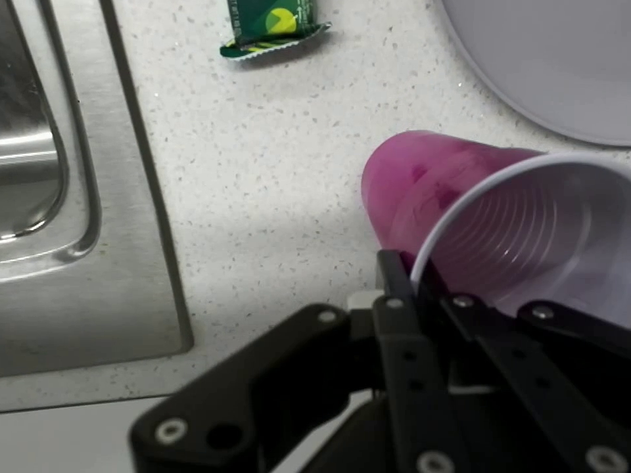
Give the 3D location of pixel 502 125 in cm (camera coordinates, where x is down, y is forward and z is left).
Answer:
(-6.2, 27.1, -10.5)

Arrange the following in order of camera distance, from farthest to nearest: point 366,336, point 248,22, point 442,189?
point 248,22
point 442,189
point 366,336

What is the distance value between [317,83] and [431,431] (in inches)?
8.49

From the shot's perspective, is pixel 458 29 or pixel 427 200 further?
pixel 458 29

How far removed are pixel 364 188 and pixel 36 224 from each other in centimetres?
19.7

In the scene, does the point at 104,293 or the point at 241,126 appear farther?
the point at 104,293

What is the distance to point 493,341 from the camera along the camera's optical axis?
0.341ft

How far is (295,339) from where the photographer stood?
112mm

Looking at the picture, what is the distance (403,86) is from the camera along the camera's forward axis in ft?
0.856

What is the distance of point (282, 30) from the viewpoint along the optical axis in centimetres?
23.3

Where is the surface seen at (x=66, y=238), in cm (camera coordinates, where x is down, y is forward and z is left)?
(0.1, 29.0, 15.0)

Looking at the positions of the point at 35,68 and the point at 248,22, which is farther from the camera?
the point at 35,68

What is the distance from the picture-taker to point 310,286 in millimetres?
308

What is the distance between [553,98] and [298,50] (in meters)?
0.139

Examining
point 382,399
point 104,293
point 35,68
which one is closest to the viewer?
point 382,399

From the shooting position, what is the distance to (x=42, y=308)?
0.306m

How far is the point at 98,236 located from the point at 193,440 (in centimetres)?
23.5

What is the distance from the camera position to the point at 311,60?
0.254 m

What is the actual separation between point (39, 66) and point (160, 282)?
0.137 metres

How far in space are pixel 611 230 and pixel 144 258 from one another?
24.5cm

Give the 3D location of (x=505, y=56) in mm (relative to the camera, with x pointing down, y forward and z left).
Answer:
(-95, 253, -100)

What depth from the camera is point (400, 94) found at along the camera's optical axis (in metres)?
0.263

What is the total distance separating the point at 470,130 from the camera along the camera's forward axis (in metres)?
0.272
